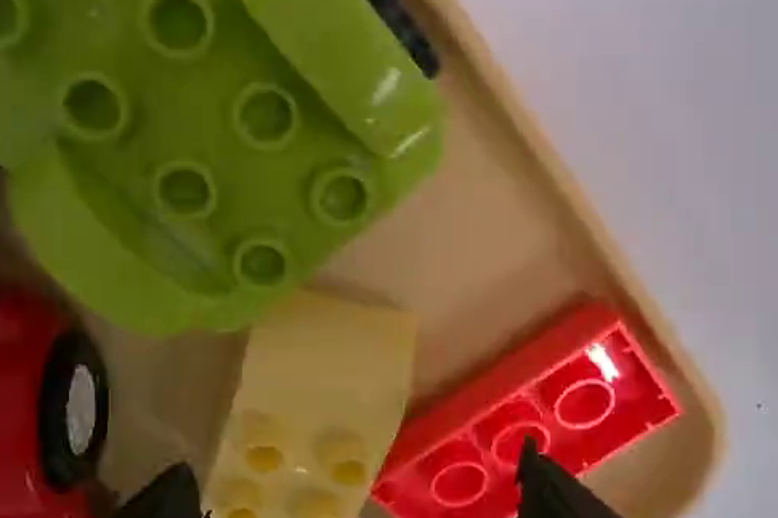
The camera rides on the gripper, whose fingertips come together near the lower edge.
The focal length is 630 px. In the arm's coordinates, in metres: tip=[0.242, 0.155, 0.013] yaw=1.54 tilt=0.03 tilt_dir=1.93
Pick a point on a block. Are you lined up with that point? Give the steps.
Block: at (581, 388)
Spot straight below the gripper: (357, 394)
Gap right in the picture ≈ 0.048 m
Gap up in the picture ≈ -0.009 m
Picture right, in the arm's axes = (cos(yaw), sin(yaw)) = (cos(1.54), sin(1.54)) = (0.031, 1.000)
Picture up, in the arm's axes = (-sin(yaw), cos(yaw)) = (-1.000, 0.031)
Move = gap right × picture right + gap up × picture up = 0.048 × (0.031, 1.000) + (-0.009) × (-1.000, 0.031) = (0.010, 0.048) m
New position = tip + move = (0.242, 0.155) + (0.010, 0.048) = (0.252, 0.203) m
Distance to move = √(0.010² + 0.048²) = 0.049 m
Lined up (within 0.02 m)? 0.049 ≥ 0.02, so no
